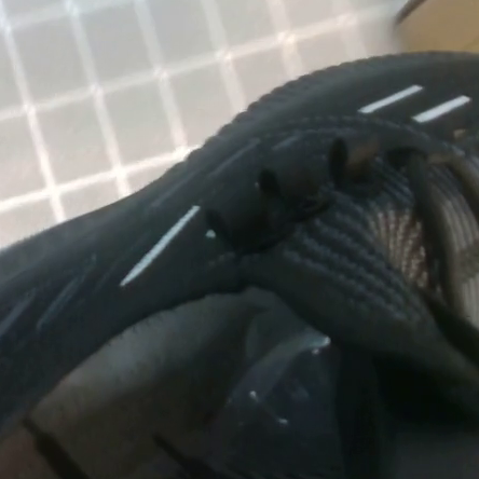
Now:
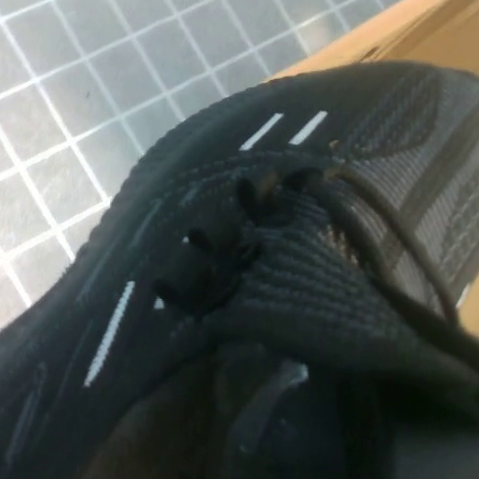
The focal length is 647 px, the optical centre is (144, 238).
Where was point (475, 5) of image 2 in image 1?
out of view
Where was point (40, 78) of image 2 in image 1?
out of view
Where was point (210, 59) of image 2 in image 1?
out of view
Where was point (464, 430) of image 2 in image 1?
on the gripper
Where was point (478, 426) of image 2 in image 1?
on the gripper
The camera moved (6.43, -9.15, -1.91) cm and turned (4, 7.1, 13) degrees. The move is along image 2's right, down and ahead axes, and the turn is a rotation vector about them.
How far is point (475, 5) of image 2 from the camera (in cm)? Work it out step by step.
Match in image 1: out of view, so can't triangulate
Estimated depth ≈ 40.0 cm
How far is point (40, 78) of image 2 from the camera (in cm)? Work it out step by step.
Match in image 1: out of view, so can't triangulate
Estimated depth ≈ 44.8 cm
